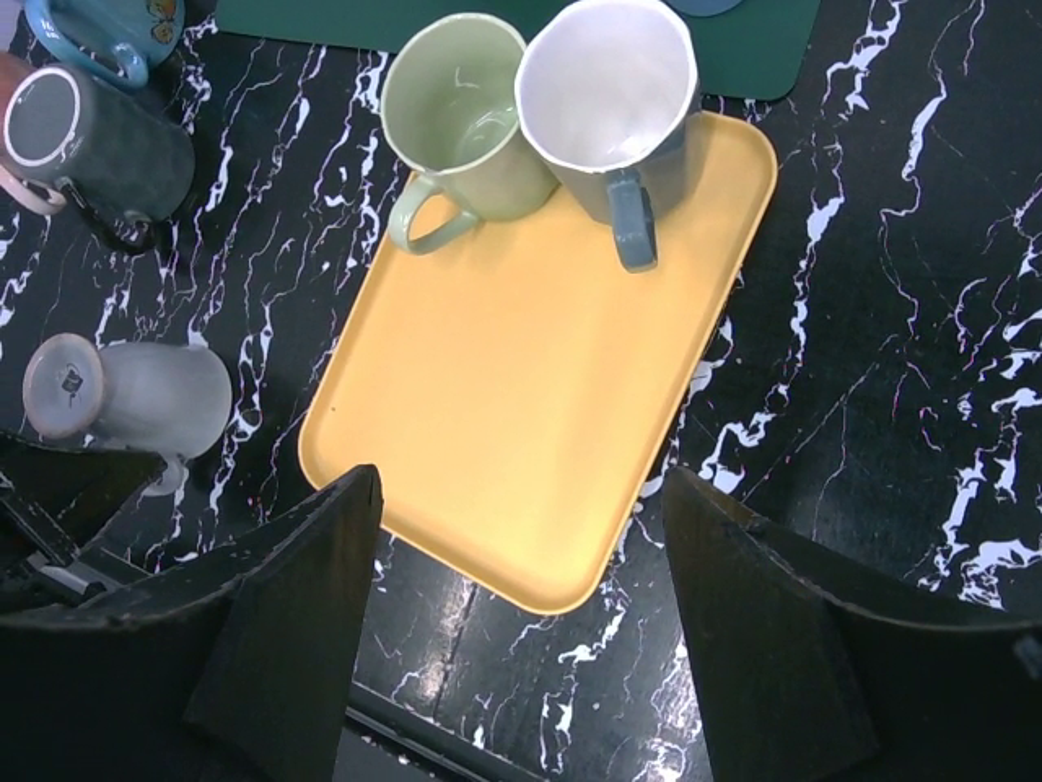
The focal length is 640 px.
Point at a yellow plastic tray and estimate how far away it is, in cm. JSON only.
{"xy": [508, 373], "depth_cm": 39.7}
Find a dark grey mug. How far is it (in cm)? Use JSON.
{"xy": [82, 139], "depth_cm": 41.8}
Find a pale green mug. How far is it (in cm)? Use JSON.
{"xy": [446, 101], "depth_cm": 37.5}
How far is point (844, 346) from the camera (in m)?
0.343
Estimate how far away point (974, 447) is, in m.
0.320
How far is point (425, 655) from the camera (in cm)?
39.8
